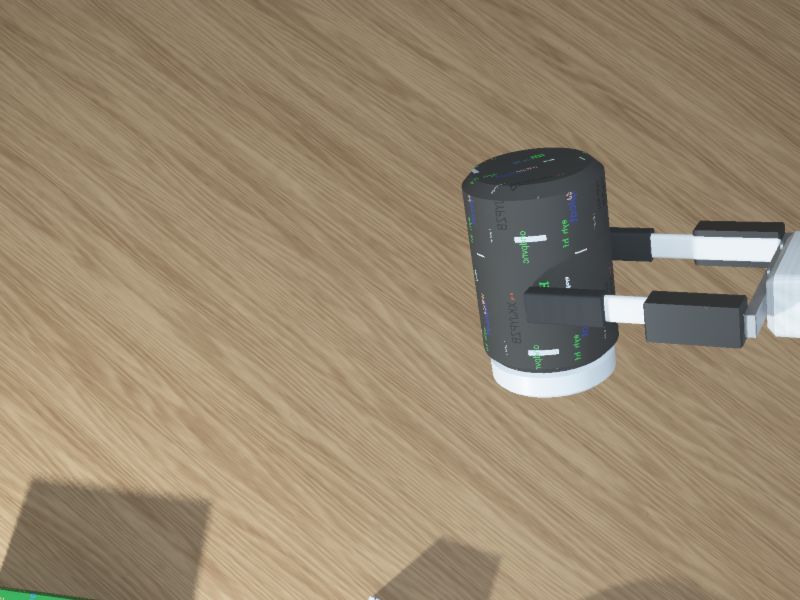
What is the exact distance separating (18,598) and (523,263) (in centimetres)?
45.6

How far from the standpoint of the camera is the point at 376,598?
81.7cm

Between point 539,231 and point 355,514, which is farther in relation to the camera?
point 355,514

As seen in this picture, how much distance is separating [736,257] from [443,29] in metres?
0.456

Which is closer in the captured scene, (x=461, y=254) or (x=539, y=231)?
(x=539, y=231)

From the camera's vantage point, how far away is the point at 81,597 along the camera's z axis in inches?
33.67

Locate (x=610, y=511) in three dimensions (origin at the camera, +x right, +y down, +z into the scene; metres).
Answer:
(0.163, 0.164, 0.872)

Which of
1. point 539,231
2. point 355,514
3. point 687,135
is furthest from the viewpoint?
point 687,135

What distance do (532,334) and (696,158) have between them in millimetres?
419

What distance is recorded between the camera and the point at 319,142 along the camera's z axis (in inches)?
37.73

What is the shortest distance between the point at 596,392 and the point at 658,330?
1.188 ft

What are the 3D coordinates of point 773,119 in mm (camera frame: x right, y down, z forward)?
(318, -154, 958)

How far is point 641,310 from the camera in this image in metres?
0.554

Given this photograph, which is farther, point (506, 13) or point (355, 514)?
point (506, 13)

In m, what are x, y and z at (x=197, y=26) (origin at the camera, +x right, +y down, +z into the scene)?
(-0.178, -0.240, 0.989)

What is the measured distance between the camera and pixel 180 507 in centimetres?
87.7

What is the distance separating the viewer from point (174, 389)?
35.53 inches

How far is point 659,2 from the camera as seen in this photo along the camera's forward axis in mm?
990

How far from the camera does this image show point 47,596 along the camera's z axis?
79.4 centimetres

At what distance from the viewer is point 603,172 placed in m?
0.588

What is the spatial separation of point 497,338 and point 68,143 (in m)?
0.508

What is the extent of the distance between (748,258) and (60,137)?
23.92 inches

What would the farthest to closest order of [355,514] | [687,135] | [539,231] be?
[687,135]
[355,514]
[539,231]
